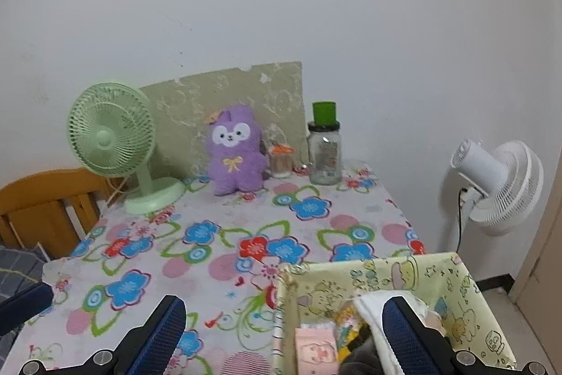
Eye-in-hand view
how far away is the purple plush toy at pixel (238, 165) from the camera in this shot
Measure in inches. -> 24.2 inches
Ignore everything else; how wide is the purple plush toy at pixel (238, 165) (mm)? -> 120 millimeters
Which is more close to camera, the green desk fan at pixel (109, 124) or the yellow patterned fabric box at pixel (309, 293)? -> The yellow patterned fabric box
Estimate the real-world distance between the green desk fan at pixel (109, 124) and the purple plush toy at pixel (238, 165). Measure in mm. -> 300 millimeters
